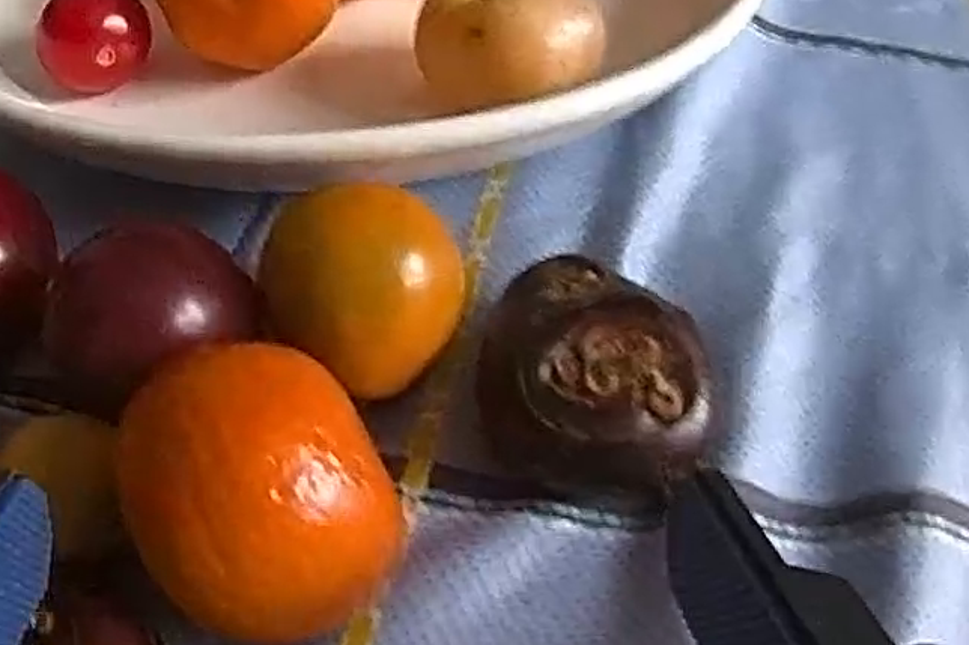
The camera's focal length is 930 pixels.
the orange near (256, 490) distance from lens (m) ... 0.119
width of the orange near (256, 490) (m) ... 0.036
